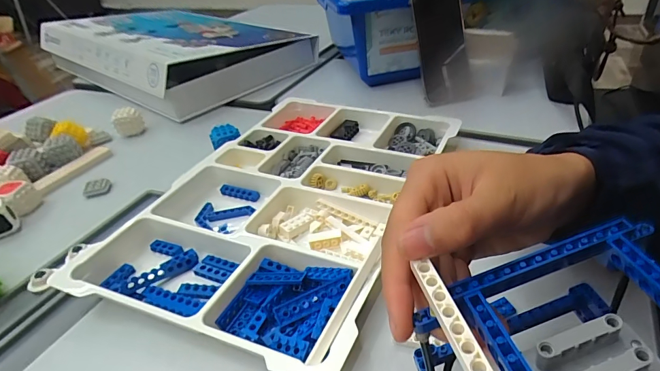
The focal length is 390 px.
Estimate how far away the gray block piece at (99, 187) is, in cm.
47.1
